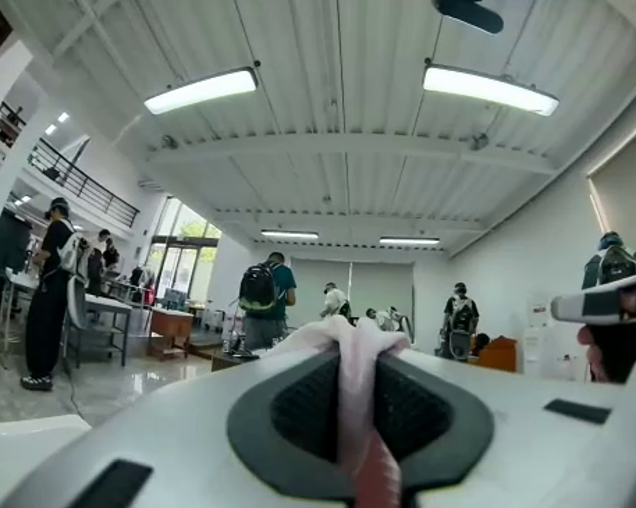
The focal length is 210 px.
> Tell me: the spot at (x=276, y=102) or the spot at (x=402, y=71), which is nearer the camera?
Pretty sure it's the spot at (x=402, y=71).
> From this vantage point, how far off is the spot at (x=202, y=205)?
It's roughly 396 centimeters from the lens.
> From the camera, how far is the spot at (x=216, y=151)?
I'd say 232 centimeters.
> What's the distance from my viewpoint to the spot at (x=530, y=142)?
Depth: 147 centimeters.
